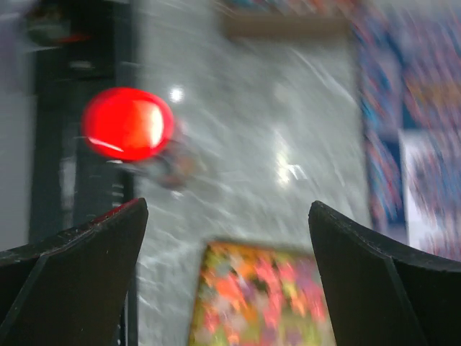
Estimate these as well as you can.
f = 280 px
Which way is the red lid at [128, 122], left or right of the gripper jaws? Left, judging by the image.
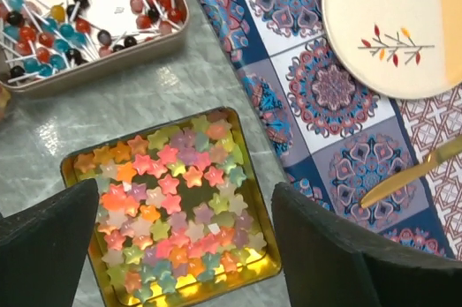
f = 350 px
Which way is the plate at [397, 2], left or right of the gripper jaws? Right, judging by the image.
